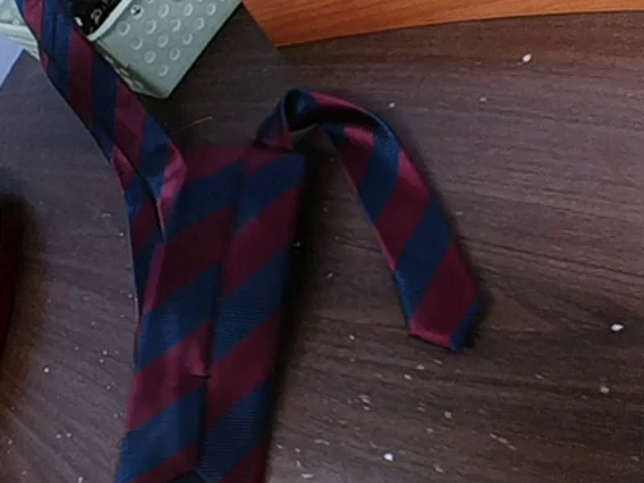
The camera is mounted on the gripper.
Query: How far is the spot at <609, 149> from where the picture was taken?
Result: 0.225 m.
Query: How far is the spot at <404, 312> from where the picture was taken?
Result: 0.238 m.
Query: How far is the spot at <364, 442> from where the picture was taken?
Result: 0.220 m.
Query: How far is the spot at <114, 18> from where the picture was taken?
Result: 0.302 m.
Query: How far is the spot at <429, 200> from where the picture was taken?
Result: 0.247 m.
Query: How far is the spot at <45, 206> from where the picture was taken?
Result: 0.394 m.
